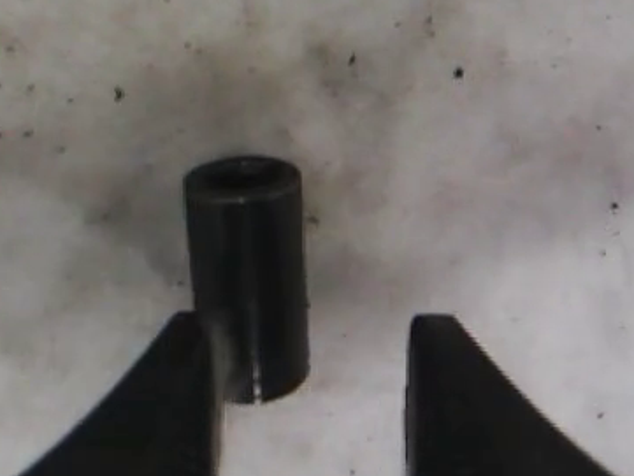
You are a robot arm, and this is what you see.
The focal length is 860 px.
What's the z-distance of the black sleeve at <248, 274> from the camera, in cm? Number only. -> 12.7
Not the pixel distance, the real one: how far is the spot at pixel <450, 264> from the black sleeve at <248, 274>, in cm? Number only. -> 4.5
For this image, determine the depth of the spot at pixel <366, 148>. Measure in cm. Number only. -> 14.3
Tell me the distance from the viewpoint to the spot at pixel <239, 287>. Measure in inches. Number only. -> 5.0
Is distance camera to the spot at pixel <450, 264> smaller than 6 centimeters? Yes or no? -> No.
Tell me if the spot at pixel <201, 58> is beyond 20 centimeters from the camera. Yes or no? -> No.
